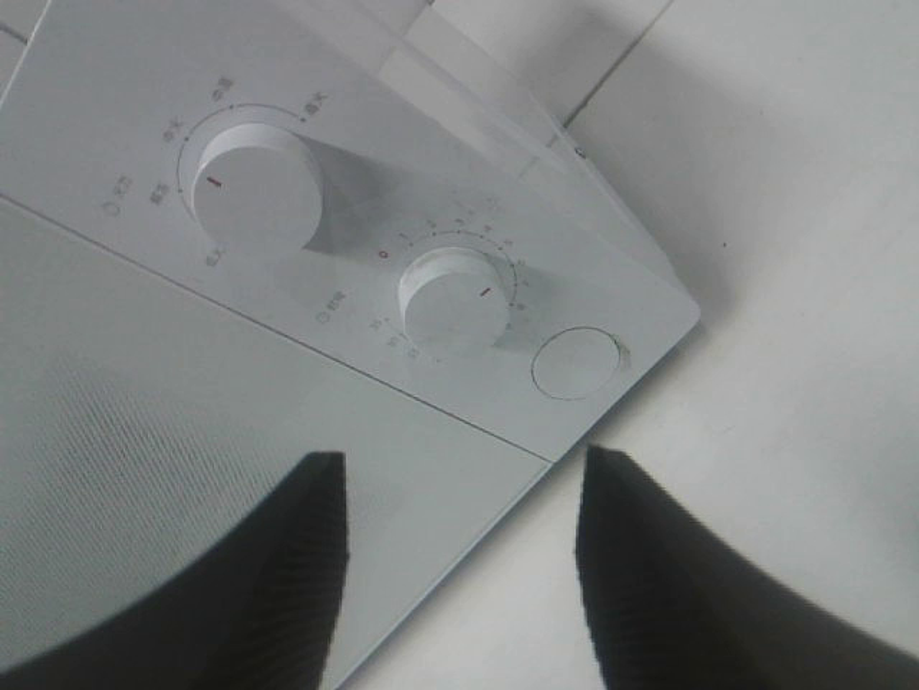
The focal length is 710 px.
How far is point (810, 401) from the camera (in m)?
0.242
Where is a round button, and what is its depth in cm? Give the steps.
Pixel: (576, 362)
Edges: (538, 386), (614, 341)
Size in pixels = sqrt((614 - 538)^2 + (386 - 341)^2) = 88 px
Physical size: about 3.4 cm
Depth = focal length * physical size / size in pixels = 710 * 3.4 / 88 = 27.4 cm
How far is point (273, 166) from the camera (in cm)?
20.4
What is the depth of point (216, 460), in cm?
28.3
